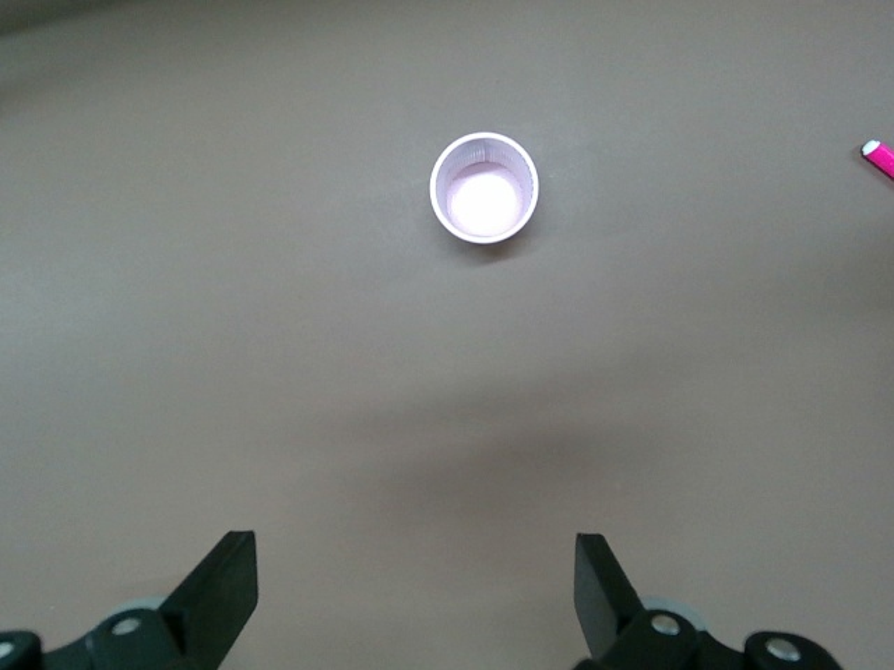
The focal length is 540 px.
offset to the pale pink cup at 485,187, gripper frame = 4 centimetres to the right, 18 centimetres up, 39 centimetres forward.
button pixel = No button visible.
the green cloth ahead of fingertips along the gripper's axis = Green cloth not found.
